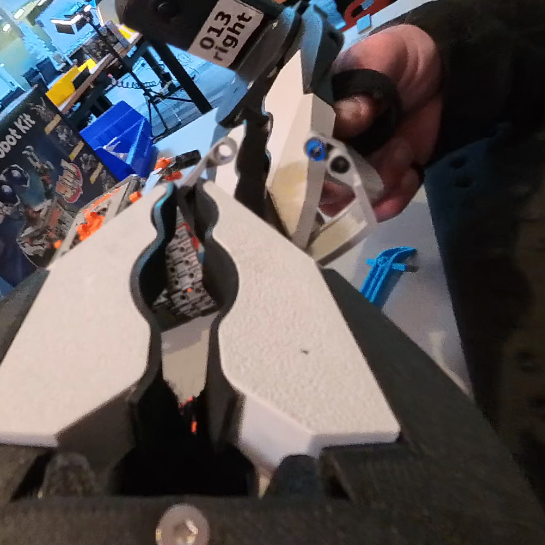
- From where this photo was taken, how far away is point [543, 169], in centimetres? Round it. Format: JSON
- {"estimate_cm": 29}
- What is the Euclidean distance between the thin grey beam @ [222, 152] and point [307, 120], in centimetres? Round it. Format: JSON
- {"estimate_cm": 6}
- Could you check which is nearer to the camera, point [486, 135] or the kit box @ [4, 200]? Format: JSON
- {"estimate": "point [486, 135]"}
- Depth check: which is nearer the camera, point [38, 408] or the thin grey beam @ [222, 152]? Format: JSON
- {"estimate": "point [38, 408]"}
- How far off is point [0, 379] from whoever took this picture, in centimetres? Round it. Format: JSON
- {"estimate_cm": 7}
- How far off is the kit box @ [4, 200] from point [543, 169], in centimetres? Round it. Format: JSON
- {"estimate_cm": 48}
